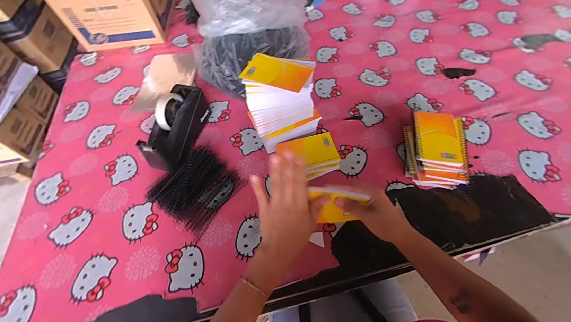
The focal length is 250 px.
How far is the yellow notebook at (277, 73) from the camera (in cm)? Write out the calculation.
Endpoints: (247, 63), (311, 78)
Physical size: about 12.9 cm
Size in the image = sqrt((311 - 247)^2 + (78 - 63)^2) = 66 px
Distance from the camera = focal length * physical size / size in the image = 250 * 12.9 / 66 = 48.9 cm
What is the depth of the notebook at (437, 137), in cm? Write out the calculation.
Endpoints: (415, 138), (464, 138)
Physical size: about 10.2 cm
Size in the image = 464 - 415 = 49 px
Distance from the camera = focal length * physical size / size in the image = 250 * 10.2 / 49 = 52.0 cm
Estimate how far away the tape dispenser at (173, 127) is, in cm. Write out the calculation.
Endpoints: (197, 87), (151, 166)
Physical size: about 22.0 cm
Size in the image = sqrt((197 - 151)^2 + (166 - 87)^2) = 91 px
Distance from the camera = focal length * physical size / size in the image = 250 * 22.0 / 91 = 60.4 cm
